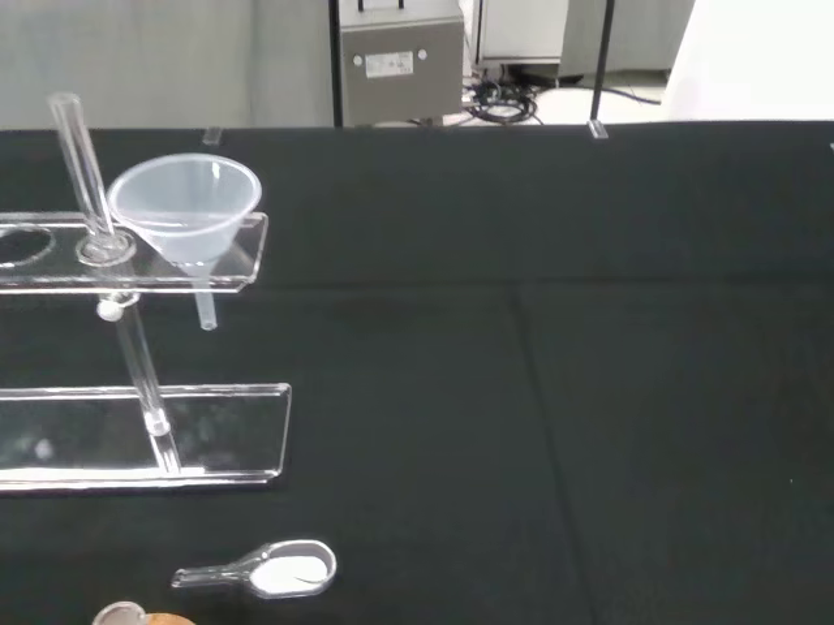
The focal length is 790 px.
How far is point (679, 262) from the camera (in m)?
0.82
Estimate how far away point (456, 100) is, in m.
2.01
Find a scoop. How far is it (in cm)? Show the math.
Location: (284, 569)
Opposite edges: (173, 579), (337, 565)
Size in pixels = sqrt((337 - 173)^2 + (579 - 565)^2) = 165 px
True size: about 10.7 cm
Distance = focal length * true size / size in pixels = 790 * 10.7 / 165 = 51.2 cm
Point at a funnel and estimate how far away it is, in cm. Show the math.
Location: (186, 202)
Opposite edges: (162, 256), (257, 179)
Size in pixels = sqrt((257 - 162)^2 + (256 - 179)^2) = 122 px
True size: about 7.5 cm
Distance = focal length * true size / size in pixels = 790 * 7.5 / 122 = 48.6 cm
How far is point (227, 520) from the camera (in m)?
0.57
